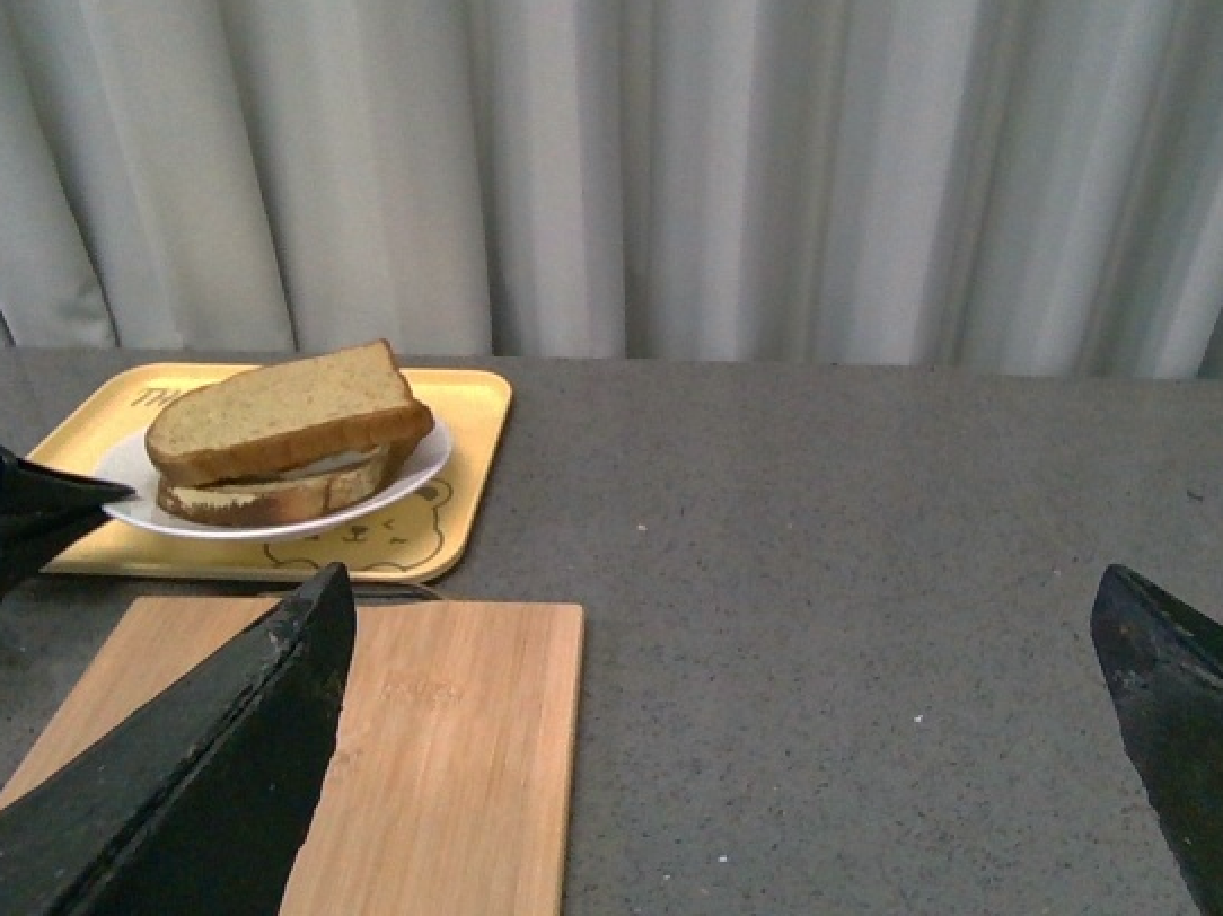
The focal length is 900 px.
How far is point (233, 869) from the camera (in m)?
0.076
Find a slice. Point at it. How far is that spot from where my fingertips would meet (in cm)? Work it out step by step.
Where the fingertips would meet: pixel (701, 586), depth: about 10.0 cm
Slice: pixel (265, 420), depth: about 50.0 cm
Forward = object depth - fingertip depth = 50.0 - 10.0 = 40.0 cm
Right of the fingertips: about -21.2 cm
Down from the fingertips: about -0.2 cm
Straight-line distance = sqrt(forward^2 + right^2 + down^2) = sqrt(40.0^2 + (-21.2)^2 + (-0.2)^2) = 45.3 cm
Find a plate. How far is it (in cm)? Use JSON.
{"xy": [125, 463], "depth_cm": 55.0}
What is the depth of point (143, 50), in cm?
59.8
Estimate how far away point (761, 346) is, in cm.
75.2
